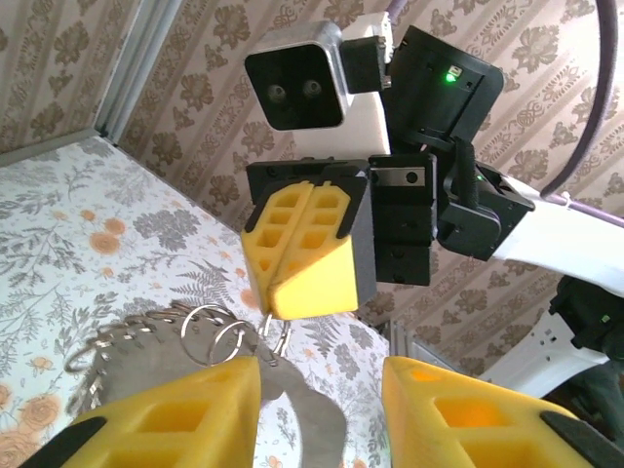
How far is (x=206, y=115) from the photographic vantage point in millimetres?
727

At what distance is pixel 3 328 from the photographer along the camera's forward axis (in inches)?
15.12

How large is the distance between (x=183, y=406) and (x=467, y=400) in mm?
54

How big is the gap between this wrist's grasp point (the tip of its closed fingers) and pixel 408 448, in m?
0.027

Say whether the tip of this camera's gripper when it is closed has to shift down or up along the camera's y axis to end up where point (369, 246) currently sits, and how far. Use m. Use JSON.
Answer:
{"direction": "up", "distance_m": 0.029}

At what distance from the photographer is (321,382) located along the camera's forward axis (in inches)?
23.70

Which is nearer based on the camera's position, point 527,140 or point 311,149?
point 311,149

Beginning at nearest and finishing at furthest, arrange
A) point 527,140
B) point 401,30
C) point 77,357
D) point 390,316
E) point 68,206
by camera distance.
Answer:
point 77,357
point 68,206
point 401,30
point 527,140
point 390,316

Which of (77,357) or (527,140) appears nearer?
(77,357)

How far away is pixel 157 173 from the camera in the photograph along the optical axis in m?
0.800

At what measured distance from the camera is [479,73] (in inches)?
9.00

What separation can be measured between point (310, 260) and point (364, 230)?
0.106 feet

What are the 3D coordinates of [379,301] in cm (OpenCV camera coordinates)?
(14.5, 15.1, 85.4)

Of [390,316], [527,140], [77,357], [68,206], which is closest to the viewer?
[77,357]

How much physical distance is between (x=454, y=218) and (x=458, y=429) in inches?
8.76

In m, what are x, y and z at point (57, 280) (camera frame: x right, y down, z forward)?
(-0.312, 0.055, 0.454)

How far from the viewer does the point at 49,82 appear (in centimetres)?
55.5

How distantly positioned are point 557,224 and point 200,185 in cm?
66.3

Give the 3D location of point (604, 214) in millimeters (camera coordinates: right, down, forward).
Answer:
(263, -18, 343)

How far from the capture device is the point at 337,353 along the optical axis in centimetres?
67.6

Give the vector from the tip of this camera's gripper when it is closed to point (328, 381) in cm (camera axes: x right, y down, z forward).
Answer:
(1.9, 20.4, 51.9)

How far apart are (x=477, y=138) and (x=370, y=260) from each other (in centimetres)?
58.9

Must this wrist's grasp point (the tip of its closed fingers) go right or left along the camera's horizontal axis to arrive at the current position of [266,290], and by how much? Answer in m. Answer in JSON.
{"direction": "left", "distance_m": 0.020}

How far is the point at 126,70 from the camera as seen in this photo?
0.686 metres

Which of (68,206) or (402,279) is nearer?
(402,279)

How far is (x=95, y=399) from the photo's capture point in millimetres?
378

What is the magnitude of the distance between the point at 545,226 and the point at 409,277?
6.92 inches
